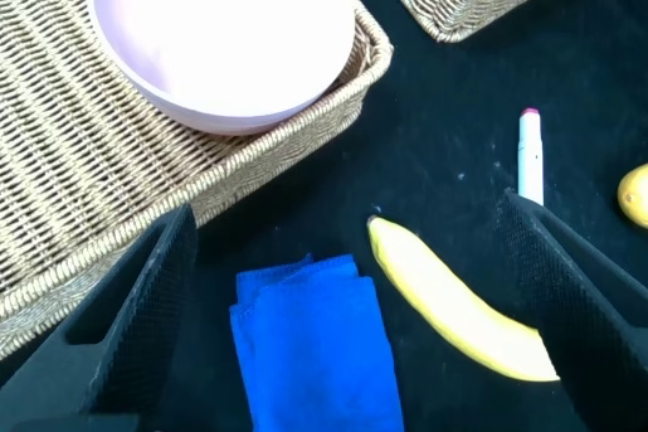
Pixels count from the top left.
How far is the banana from me, looking through this camera? Use mm.
267 millimeters
How long would a straight line from the banana located at x=459, y=302 to the towel located at x=315, y=353 be? Use mm.
104 millimeters
the banana how wide
Use mm.
36 millimeters
What is the true length of the banana, not its size in pixels? Use mm.
151 millimeters
distance camera the towel
Use mm.
232 millimeters
